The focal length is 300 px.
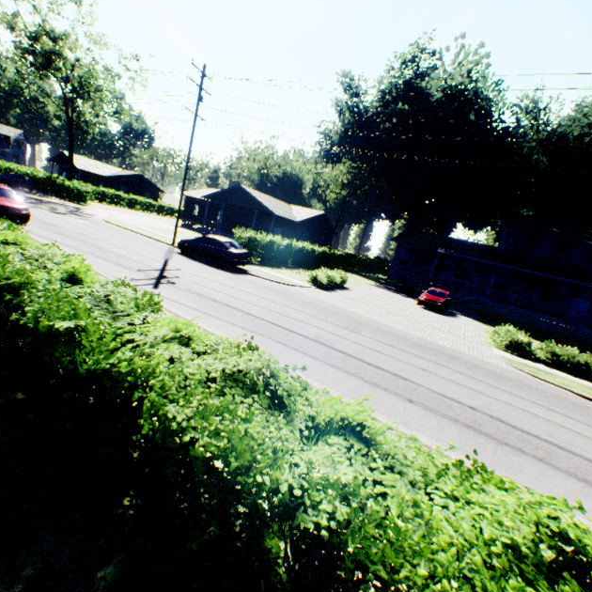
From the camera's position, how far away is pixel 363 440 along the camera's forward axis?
2.24m

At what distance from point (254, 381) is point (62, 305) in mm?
2375

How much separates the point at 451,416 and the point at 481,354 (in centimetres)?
790

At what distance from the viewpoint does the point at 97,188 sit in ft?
154

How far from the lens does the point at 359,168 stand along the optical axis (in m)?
53.1

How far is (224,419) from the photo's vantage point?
201 centimetres

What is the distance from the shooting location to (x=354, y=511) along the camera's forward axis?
1.62 meters

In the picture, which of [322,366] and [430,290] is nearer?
[322,366]

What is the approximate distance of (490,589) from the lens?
146 centimetres

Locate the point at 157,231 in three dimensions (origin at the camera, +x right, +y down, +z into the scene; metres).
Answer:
(-12.73, -5.91, 27.47)

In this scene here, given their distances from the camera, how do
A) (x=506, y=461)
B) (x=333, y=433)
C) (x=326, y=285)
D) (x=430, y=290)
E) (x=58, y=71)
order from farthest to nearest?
(x=58, y=71), (x=430, y=290), (x=326, y=285), (x=506, y=461), (x=333, y=433)

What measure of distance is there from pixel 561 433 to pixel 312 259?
27.0 meters

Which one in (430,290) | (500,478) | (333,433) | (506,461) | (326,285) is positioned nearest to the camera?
(500,478)

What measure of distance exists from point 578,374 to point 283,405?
17.7 meters

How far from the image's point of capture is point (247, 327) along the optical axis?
29.9 ft

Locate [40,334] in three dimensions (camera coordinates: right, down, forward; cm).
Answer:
(-274, 41, 322)

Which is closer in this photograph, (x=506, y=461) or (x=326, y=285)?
(x=506, y=461)

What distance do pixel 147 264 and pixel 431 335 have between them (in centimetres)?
1379

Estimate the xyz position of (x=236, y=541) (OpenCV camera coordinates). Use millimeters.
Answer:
(-590, 2422, 2977)

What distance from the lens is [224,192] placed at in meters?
34.9

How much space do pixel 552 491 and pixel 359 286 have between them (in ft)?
74.3

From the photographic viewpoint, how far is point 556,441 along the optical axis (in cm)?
702

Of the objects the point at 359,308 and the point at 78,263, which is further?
the point at 359,308
